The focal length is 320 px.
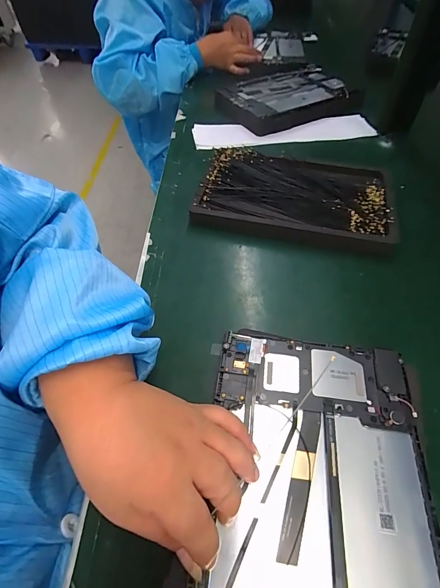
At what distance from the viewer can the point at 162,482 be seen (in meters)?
0.173

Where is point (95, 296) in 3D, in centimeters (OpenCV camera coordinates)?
(-8.7, 0.1, 22.4)

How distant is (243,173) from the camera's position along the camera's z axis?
0.451 m

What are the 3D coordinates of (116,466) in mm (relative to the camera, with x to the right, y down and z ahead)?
(-56, 93, 173)

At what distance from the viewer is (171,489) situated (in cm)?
17.4

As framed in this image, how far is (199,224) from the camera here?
1.356 ft

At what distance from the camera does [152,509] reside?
0.169m

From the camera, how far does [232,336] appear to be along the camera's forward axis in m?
0.283

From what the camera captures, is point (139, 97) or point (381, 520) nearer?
point (381, 520)

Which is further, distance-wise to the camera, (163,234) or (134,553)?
(163,234)

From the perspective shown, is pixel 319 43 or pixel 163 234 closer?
pixel 163 234

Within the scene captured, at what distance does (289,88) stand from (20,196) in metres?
0.561

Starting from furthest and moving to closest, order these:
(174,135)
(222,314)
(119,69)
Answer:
(119,69), (174,135), (222,314)

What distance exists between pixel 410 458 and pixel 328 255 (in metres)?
0.221

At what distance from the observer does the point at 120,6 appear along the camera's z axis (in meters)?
0.688

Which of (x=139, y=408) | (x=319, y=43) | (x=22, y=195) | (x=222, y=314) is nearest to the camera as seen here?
(x=139, y=408)

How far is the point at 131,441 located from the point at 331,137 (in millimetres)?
548

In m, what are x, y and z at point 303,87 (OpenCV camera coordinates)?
(0.157, -0.385, 0.598)

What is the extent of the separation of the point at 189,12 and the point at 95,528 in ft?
3.347

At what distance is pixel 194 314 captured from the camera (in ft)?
1.121

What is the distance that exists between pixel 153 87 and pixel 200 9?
0.298 m

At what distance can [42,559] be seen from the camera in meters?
0.235

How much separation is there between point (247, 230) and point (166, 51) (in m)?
0.540
